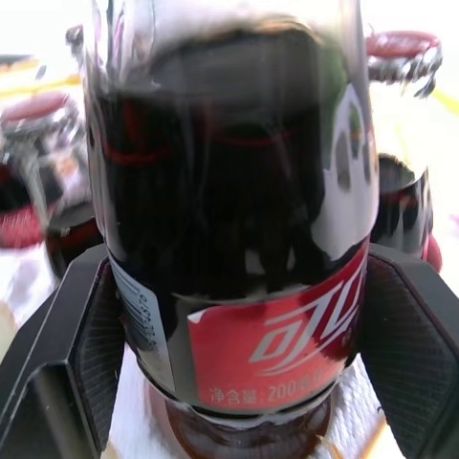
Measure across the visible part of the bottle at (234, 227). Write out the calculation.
True size: about 4.6 cm
Endpoints: (104, 237), (375, 217)
Size in pixels = sqrt((375 - 104)^2 + (237 - 217)^2) = 272 px
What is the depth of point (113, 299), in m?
0.073
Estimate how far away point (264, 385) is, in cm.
6.6
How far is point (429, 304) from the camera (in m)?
0.061
